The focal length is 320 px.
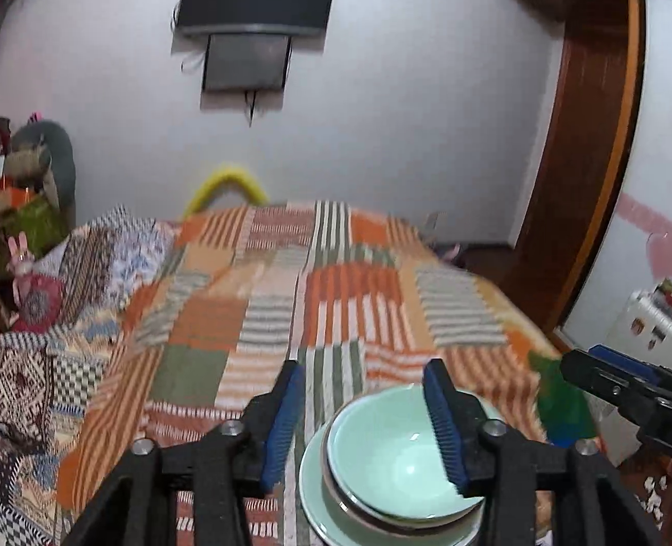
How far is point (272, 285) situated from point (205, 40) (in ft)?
4.52

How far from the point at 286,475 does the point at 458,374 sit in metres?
0.26

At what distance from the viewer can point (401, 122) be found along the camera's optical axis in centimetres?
162.2

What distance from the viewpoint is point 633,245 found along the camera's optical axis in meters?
0.88

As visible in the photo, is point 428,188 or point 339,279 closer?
point 339,279

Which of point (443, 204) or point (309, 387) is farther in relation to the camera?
point (443, 204)

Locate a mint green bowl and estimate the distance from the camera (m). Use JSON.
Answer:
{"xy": [395, 463], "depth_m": 0.243}

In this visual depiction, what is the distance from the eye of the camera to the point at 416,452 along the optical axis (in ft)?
0.82

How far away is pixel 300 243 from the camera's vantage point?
0.82m

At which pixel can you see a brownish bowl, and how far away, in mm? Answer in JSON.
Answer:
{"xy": [336, 494], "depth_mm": 196}

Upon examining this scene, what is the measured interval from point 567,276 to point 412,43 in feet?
5.82

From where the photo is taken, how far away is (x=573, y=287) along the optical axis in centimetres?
117.7

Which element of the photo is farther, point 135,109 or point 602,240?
point 135,109

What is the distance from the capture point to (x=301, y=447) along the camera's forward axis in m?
0.30

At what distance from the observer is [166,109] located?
1.24m

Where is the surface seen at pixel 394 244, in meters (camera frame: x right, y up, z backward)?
(0.163, 0.081, -0.866)

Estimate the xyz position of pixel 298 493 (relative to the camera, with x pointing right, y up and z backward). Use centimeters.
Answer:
(-4.2, -21.6, -25.5)

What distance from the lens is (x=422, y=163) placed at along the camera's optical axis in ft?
5.88

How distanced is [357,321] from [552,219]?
6.904ft
